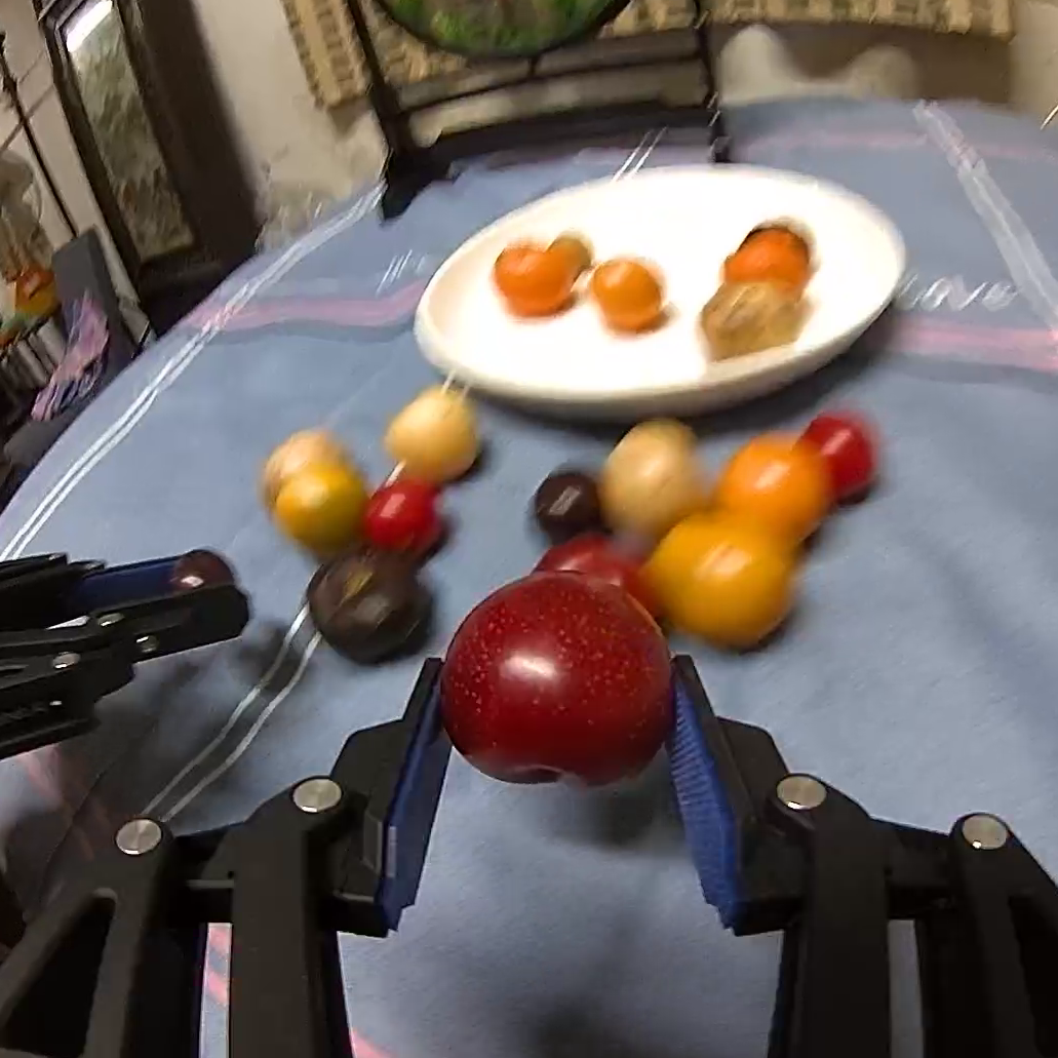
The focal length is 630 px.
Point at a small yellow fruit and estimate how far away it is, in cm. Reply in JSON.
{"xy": [430, 435], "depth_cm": 24.8}
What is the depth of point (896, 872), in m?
0.06
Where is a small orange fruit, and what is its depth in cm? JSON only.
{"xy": [624, 287], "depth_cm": 28.4}
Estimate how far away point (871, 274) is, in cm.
26.8
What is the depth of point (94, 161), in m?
1.29
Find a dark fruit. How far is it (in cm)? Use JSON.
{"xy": [556, 680], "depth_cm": 9.7}
